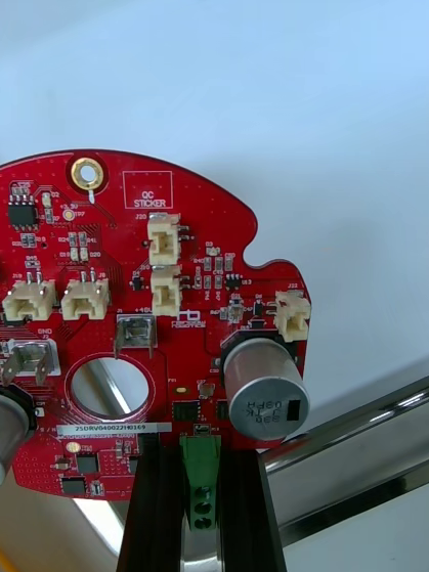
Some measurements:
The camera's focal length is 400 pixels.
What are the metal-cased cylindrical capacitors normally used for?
Storing electrical charge
How far does the round red circuit board seen at <122, 304> lie from the point of view of this shot in cm? A rough figure will do. Answer in a sentence.
The depth is 9 cm.
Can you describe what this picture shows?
A red circuit board with a rounded edge, fitted with cream sockets, silver cylindrical capacitors and a green connector, is seen above dark gripper fingers against a pale surface with a shiny metal rail.
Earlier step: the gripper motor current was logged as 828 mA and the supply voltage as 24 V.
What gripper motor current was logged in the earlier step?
The gripper motor current was logged as 828 mA.
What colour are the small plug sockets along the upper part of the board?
Cream or off-white
